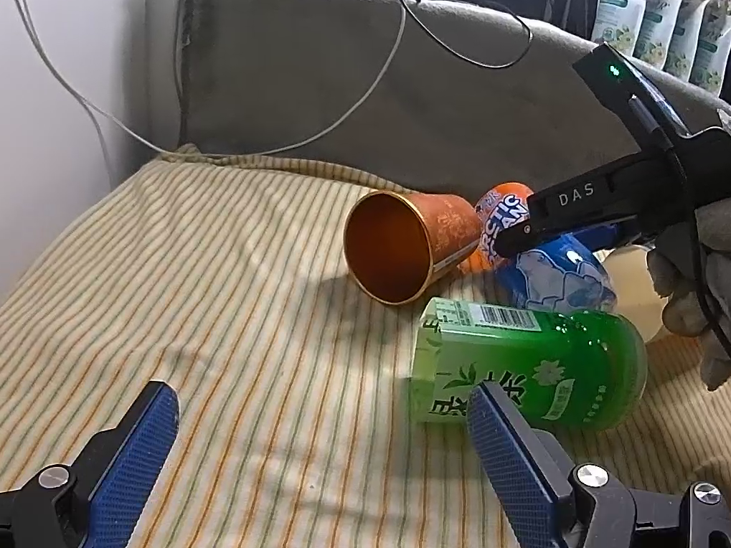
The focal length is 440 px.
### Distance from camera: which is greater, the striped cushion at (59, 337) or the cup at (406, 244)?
the cup

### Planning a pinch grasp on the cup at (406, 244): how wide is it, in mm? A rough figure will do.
92 millimeters

